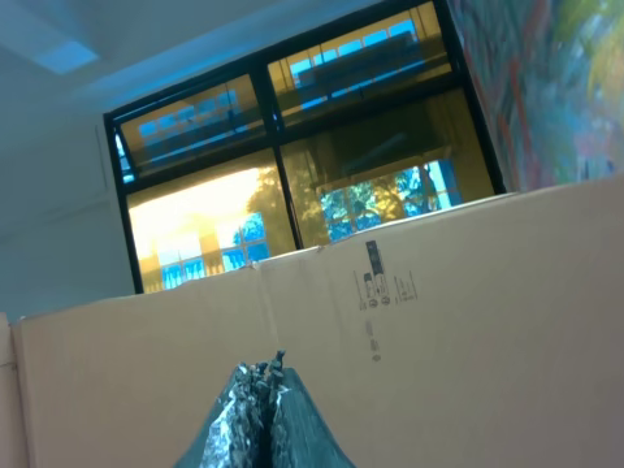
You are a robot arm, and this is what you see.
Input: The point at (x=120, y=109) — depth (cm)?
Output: 315
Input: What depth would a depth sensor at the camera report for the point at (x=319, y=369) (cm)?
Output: 85
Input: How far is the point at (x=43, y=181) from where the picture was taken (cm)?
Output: 321
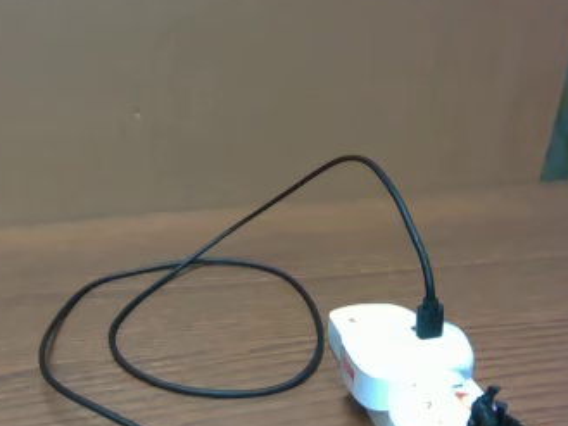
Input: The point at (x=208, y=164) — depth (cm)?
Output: 62
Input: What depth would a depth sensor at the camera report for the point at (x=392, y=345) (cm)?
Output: 33
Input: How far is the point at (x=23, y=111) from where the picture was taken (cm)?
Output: 55
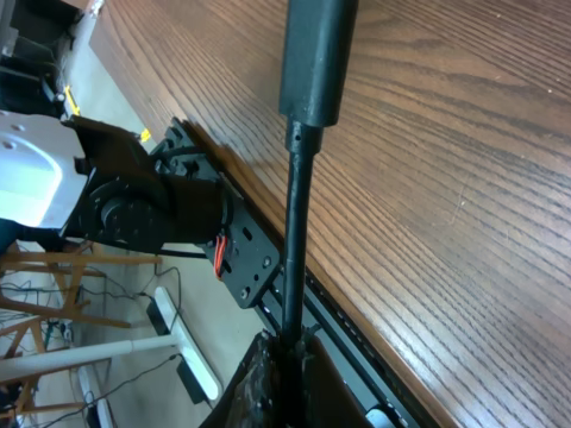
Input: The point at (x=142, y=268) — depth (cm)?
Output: 227
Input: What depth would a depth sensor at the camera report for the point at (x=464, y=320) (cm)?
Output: 25
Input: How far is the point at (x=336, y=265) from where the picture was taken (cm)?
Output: 32
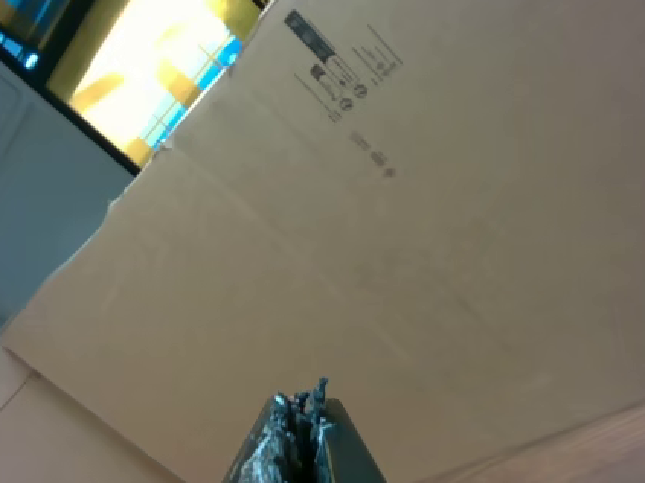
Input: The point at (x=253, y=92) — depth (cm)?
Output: 62
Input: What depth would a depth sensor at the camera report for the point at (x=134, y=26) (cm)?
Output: 259
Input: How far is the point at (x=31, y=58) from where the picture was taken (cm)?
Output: 276
